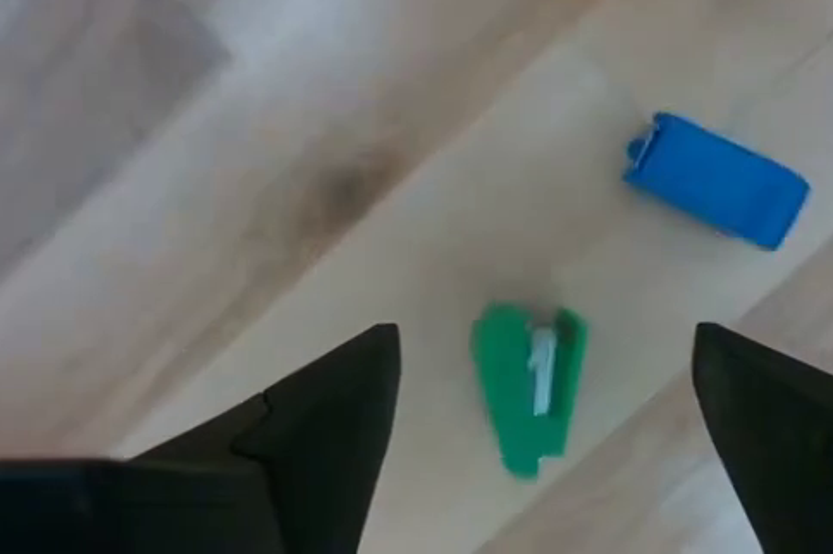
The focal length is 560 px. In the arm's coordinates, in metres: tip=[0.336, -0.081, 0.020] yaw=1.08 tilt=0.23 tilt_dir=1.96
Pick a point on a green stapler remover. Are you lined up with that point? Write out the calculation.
Green stapler remover: pixel (529, 386)
Where the gripper would land: (529, 316)
Offset right in the picture ≈ -0.001 m
Offset up in the picture ≈ -0.015 m
Picture right, in the arm's axes = (cos(yaw), sin(yaw)) = (cos(1.08), sin(1.08)) = (0.471, 0.882)
Picture up, in the arm's axes = (-sin(yaw), cos(yaw)) = (-0.882, 0.471)
Move = offset right × picture right + offset up × picture up = -0.001 × (0.471, 0.882) + (-0.015) × (-0.882, 0.471) = (0.013, -0.008) m
Target = tip + move = (0.336, -0.081) + (0.013, -0.008) = (0.349, -0.089) m
Distance to move = √(0.013² + (-0.008)²) = 0.015 m
Lined up (within 0.02 m)? 0.015 < 0.02, so yes
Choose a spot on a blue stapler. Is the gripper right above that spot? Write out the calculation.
Blue stapler: pixel (718, 179)
Where the gripper would land: (529, 316)
Offset right in the picture ≈ 0.040 m
Offset up in the picture ≈ 0.032 m
Picture right, in the arm's axes = (cos(yaw), sin(yaw)) = (cos(1.08), sin(1.08)) = (0.471, 0.882)
Picture up, in the arm's axes = (-sin(yaw), cos(yaw)) = (-0.882, 0.471)
Move = offset right × picture right + offset up × picture up = 0.040 × (0.471, 0.882) + 0.032 × (-0.882, 0.471) = (-0.009, 0.050) m
Target = tip + move = (0.336, -0.081) + (-0.009, 0.050) = (0.327, -0.031) m
Distance to move = √((-0.009)² + 0.050²) = 0.051 m
Lined up (within 0.02 m)? 0.051 ≥ 0.02, so no
